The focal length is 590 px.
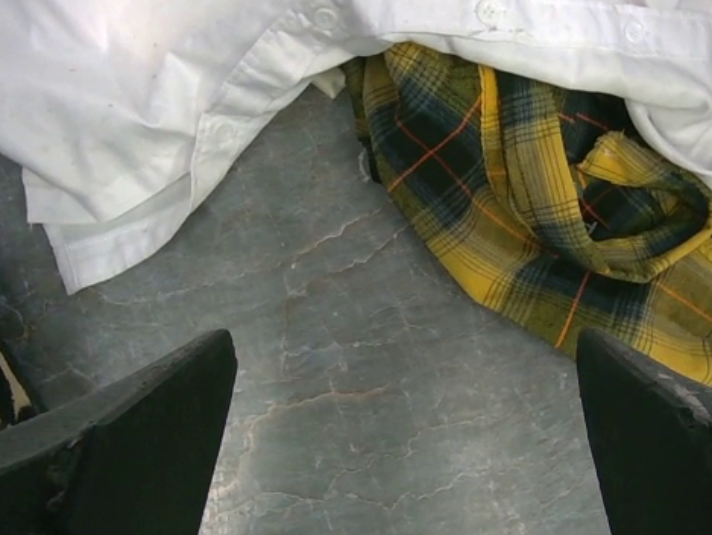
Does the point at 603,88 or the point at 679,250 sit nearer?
the point at 603,88

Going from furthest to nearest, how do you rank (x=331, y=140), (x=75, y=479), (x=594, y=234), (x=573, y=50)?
1. (x=331, y=140)
2. (x=594, y=234)
3. (x=573, y=50)
4. (x=75, y=479)

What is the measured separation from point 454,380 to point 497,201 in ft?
0.36

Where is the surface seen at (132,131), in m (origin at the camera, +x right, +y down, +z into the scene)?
(-0.113, -0.069, 0.312)

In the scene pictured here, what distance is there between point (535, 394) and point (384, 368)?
3.74 inches

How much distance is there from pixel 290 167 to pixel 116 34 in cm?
11.5

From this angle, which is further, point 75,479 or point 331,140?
point 331,140

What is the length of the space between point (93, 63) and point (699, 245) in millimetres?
348

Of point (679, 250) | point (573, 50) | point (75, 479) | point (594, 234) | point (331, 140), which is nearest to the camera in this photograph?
point (75, 479)

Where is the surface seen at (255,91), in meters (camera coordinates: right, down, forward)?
(-0.051, -0.090, 0.309)

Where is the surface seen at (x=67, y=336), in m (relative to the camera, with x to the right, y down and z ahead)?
(-0.157, 0.038, 0.338)

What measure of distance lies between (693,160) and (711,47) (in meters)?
0.06

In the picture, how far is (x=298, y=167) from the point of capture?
362 millimetres

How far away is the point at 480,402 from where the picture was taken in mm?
353

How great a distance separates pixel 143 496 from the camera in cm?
10.2

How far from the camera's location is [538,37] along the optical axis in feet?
0.89

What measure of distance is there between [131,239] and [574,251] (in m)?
0.24

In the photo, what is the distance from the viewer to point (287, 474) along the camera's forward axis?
33.8 cm

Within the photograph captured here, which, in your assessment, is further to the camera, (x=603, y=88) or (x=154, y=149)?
(x=154, y=149)

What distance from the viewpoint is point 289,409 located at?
1.125 ft

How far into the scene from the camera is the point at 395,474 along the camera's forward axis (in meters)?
0.34

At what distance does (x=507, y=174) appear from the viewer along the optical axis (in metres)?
0.31

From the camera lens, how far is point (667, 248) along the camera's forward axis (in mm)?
316
